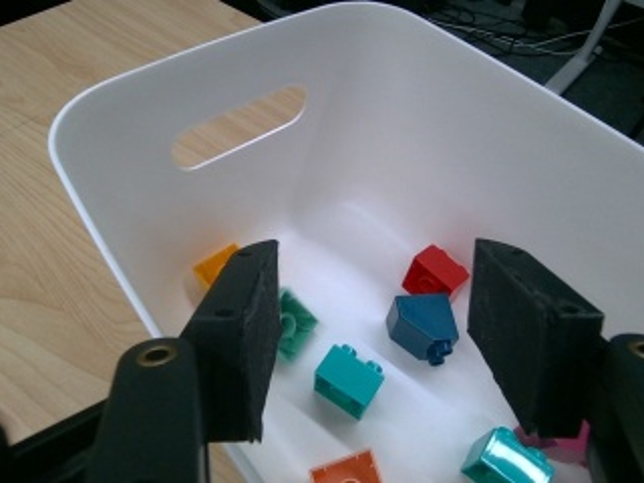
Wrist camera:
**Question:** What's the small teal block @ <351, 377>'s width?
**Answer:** It measures about 0.031 m.

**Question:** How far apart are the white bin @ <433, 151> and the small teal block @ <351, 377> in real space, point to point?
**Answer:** Approximately 0.131 m.

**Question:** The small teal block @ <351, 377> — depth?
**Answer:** About 0.223 m.

